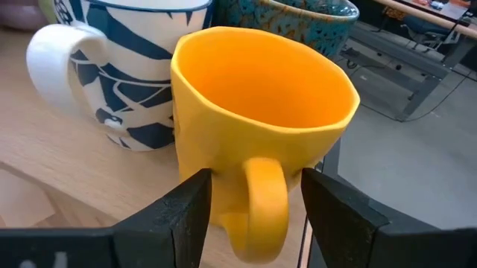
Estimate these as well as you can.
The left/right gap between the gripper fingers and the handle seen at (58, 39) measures 3 in left.
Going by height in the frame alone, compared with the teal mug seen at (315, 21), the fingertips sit lower.
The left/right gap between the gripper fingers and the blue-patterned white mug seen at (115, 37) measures 3 in left.
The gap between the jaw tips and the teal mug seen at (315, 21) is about 4 in.
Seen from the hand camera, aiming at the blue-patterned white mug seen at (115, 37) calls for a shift up.
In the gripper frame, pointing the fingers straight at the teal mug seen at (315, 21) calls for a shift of 1 in right and 3 in up.
